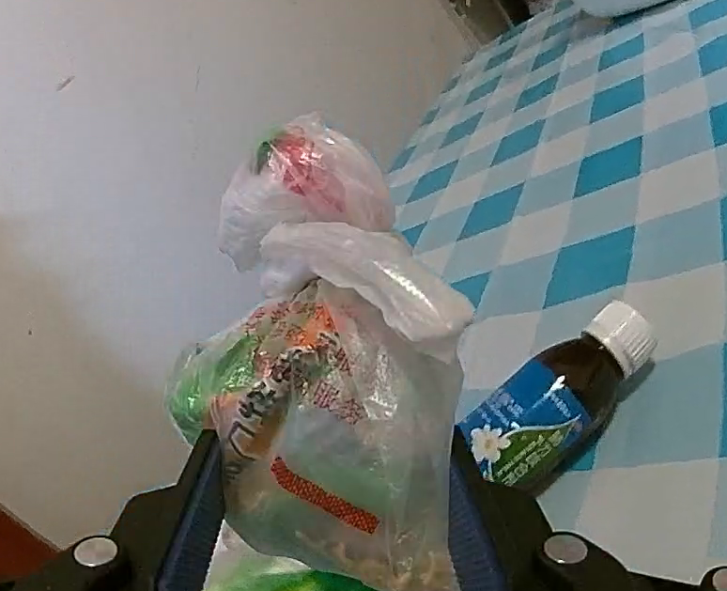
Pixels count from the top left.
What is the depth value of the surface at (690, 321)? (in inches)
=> about 9.5 inches
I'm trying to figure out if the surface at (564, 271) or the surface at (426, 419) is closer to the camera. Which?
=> the surface at (426, 419)
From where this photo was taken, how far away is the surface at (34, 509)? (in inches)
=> about 21.7 inches
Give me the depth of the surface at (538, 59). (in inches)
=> about 27.1 inches
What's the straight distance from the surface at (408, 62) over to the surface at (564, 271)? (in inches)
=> about 41.4 inches
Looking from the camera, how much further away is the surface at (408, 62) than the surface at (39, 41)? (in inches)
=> about 23.1 inches
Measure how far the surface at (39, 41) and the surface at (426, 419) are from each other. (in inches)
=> about 32.4 inches
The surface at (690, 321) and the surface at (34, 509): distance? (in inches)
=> about 25.8 inches
